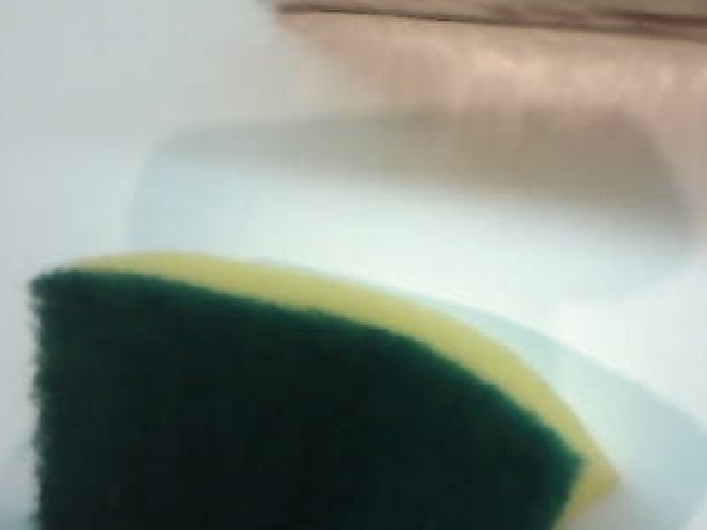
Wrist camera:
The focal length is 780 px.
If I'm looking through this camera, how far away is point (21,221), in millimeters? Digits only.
158

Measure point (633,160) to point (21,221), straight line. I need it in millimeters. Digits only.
117

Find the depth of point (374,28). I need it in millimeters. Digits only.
118

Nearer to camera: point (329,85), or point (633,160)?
point (633,160)

